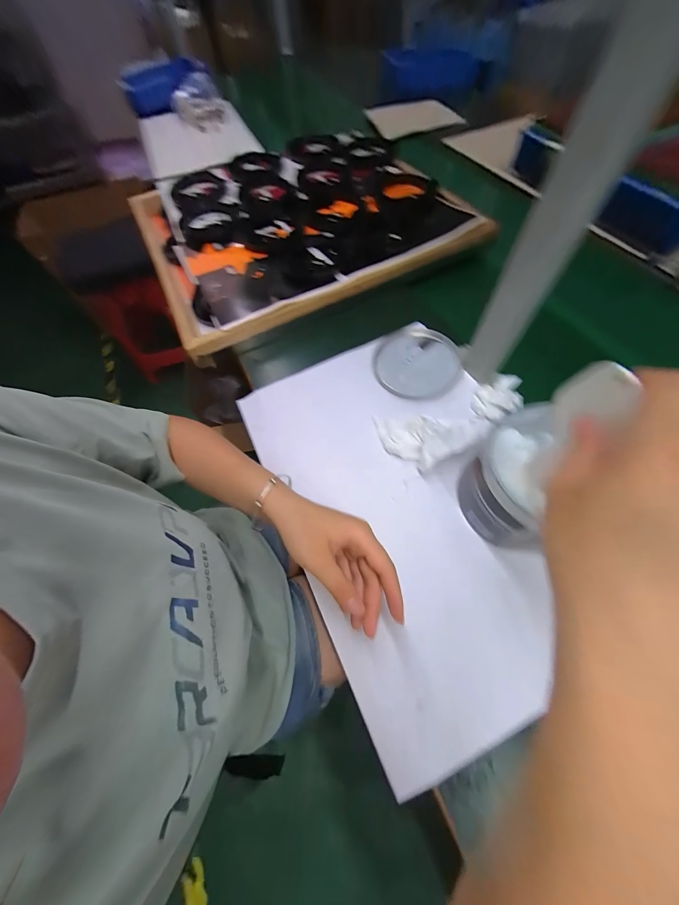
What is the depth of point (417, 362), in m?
0.447
